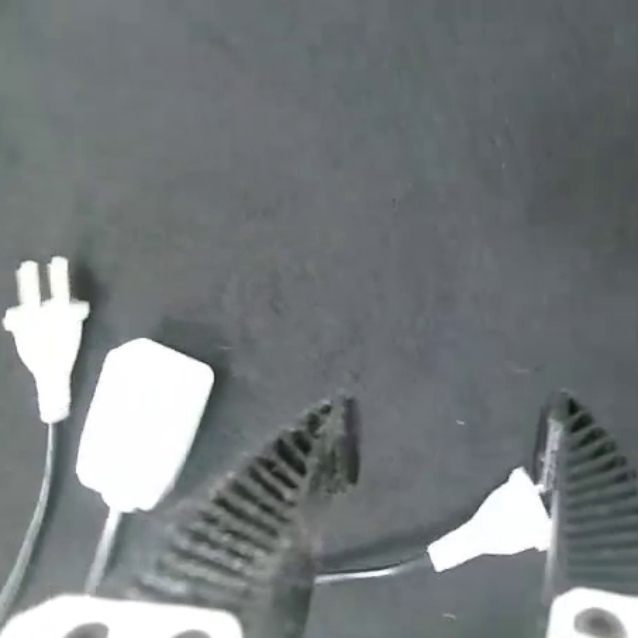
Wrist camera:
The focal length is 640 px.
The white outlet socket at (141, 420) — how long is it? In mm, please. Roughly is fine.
approx. 57 mm
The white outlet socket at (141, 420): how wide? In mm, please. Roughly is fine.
approx. 33 mm
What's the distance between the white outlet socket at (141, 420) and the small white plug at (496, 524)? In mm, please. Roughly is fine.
approx. 119 mm
